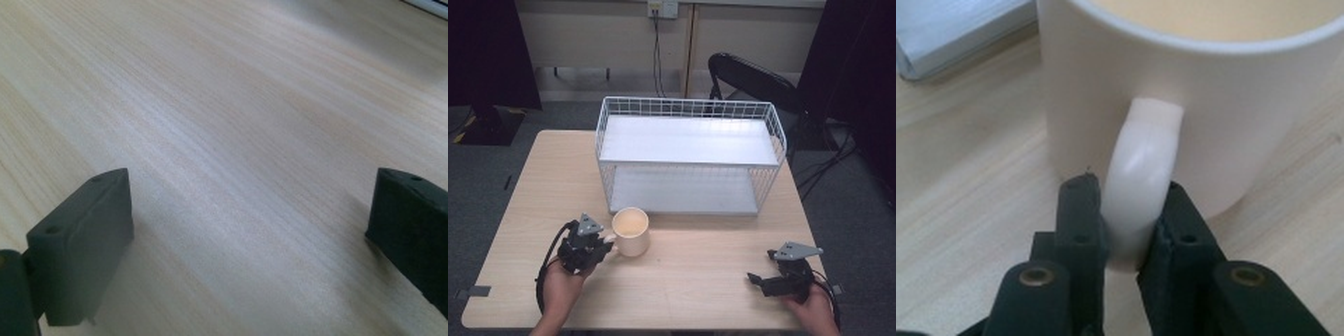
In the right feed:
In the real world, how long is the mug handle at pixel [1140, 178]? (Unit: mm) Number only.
38

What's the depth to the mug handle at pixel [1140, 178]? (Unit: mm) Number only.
83

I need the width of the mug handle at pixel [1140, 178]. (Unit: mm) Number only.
12

